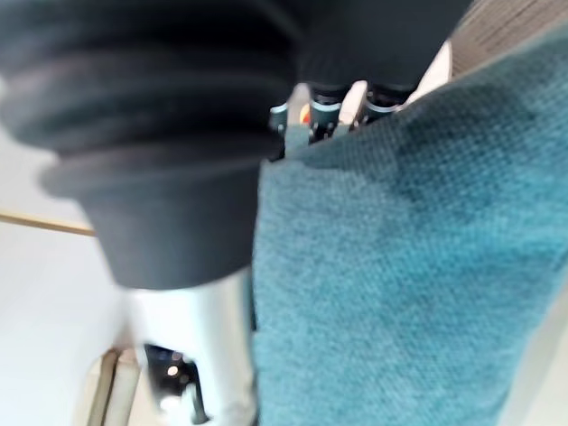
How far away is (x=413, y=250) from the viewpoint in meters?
0.102

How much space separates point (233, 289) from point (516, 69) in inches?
4.17

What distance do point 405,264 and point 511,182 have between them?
1.74 inches

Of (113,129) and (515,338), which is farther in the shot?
(515,338)

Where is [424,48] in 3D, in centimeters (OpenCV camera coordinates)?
(3.9, -4.6, 7.8)

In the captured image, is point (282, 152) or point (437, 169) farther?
point (282, 152)

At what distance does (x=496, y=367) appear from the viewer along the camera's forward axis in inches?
4.31

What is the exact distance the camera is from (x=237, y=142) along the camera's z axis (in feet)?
0.181

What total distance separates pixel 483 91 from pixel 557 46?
0.077 ft

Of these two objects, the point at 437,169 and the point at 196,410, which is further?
the point at 437,169

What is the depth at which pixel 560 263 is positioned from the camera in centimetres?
10.3

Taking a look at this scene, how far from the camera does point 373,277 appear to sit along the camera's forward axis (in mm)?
107

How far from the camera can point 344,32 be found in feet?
0.214

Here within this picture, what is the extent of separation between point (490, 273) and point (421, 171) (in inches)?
1.85

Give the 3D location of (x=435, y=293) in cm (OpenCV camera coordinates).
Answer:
(5.8, 3.1, 10.4)

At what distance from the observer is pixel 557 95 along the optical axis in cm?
7.9

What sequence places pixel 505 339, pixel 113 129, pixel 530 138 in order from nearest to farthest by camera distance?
pixel 113 129
pixel 530 138
pixel 505 339

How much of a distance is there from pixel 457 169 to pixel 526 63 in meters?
0.035

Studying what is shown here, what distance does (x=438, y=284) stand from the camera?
0.104 meters

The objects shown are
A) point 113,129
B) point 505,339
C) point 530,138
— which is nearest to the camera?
point 113,129

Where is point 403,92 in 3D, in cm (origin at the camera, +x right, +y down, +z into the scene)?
(4.3, -4.3, 10.0)

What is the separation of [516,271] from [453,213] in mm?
35

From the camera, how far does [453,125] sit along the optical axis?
0.307 ft
